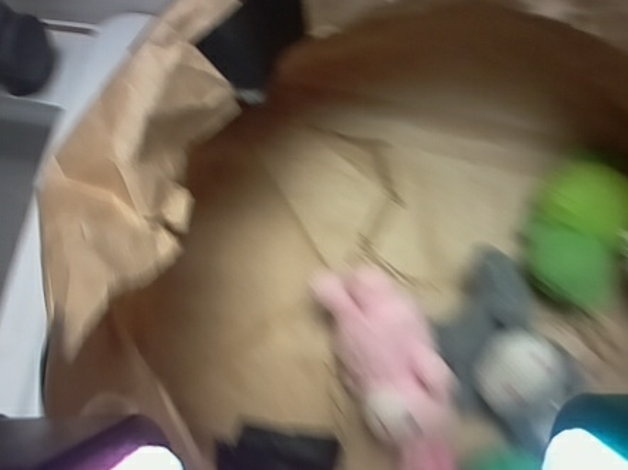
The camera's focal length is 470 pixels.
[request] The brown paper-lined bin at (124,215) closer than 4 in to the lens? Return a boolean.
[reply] false
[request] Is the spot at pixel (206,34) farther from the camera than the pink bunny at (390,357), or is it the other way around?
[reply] the pink bunny at (390,357)
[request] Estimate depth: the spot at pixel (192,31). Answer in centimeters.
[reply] 14.8 cm
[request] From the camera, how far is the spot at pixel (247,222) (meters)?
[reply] 0.244 m
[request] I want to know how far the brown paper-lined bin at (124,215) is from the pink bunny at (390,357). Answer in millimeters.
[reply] 111 mm
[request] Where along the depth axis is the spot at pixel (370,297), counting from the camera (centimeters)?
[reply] 19.2 cm
